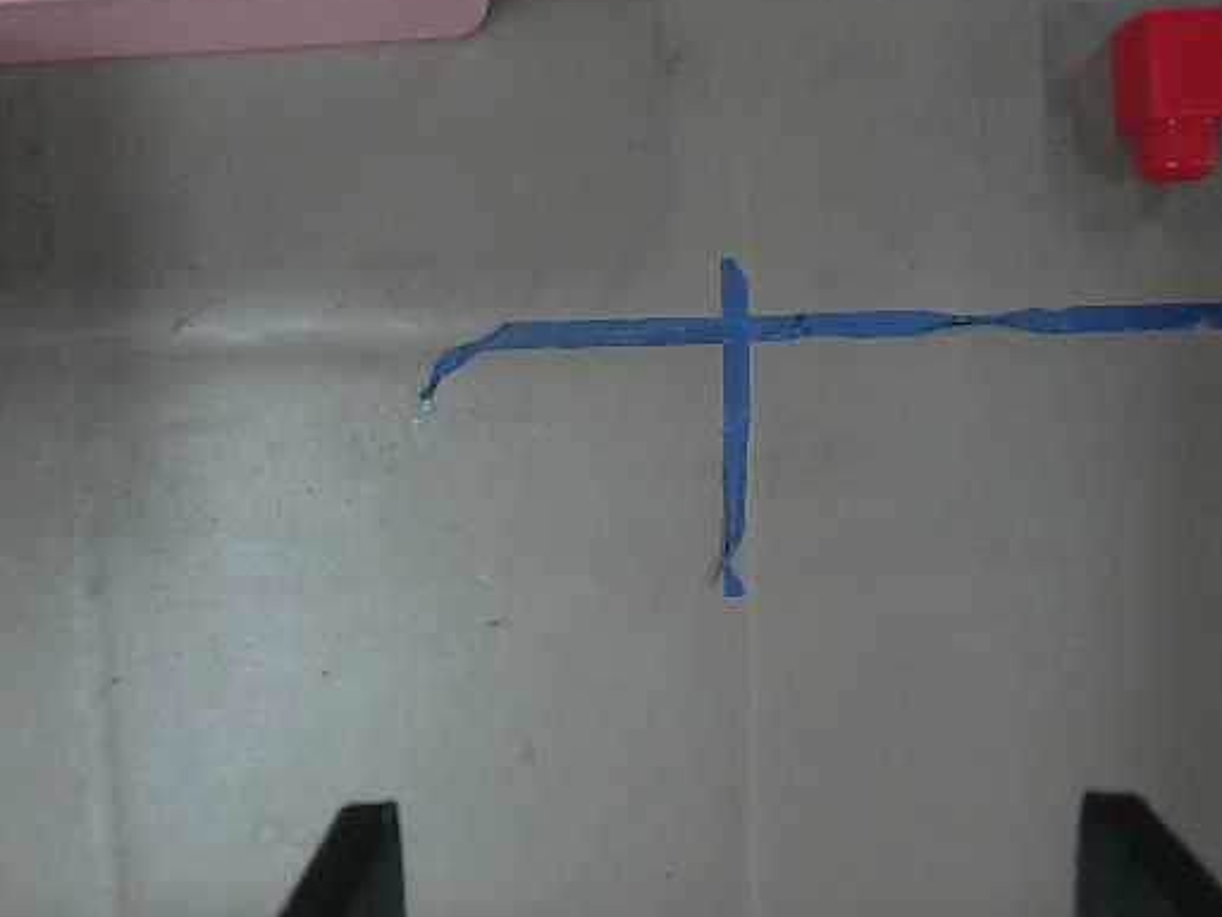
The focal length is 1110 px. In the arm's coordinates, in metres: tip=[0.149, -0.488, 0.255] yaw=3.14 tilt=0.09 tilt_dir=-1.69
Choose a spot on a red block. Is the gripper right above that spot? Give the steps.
Red block: at (1175, 53)
Going straight down, the gripper lands at: (679, 561)
Offset right in the image ≈ 0.172 m
Offset up in the image ≈ 0.175 m
Image right, in the arm's axes = (cos(yaw), sin(yaw)) = (cos(3.14), sin(3.14)) = (-1.000, 0.002)
Image up, in the arm's axes = (-sin(yaw), cos(yaw)) = (-0.002, -1.000)
Move = offset right * image right + offset up * image up = 0.172 * (-1.000, 0.002) + 0.175 * (-0.002, -1.000) = (-0.172, -0.175) m
New position = tip + move = (0.149, -0.488) + (-0.172, -0.175) = (-0.023, -0.663) m
Length of the move = sqrt((-0.172)^2 + (-0.175)^2) = 0.245 m
Lined up (within 0.02 m)? 0.245 >= 0.02, so no
